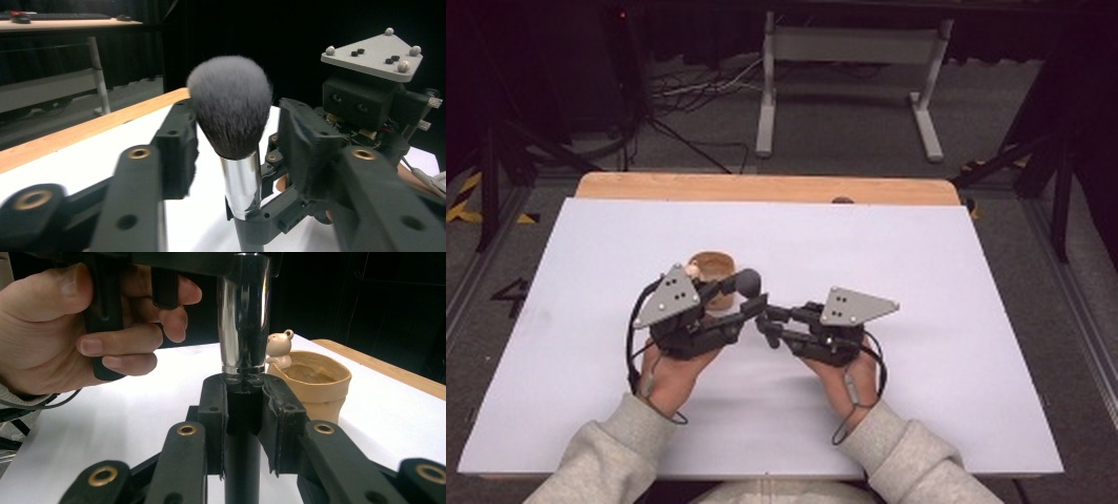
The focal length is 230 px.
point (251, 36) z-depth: 112 centimetres
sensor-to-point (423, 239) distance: 5 centimetres
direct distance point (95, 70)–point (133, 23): 52 centimetres
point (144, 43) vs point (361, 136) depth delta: 214 centimetres
